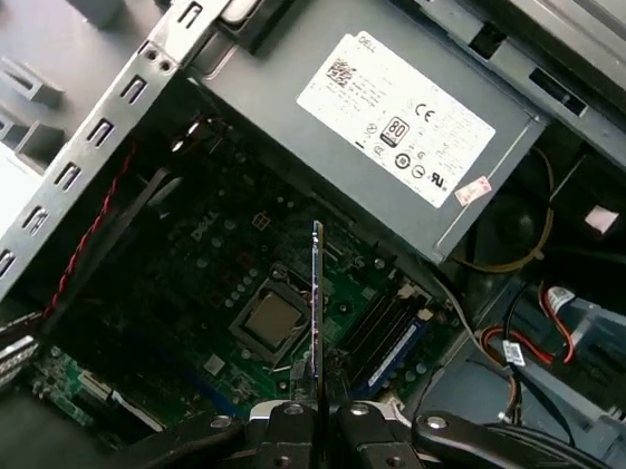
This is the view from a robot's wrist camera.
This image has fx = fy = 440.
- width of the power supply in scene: 0.08 m
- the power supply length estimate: 0.12 m
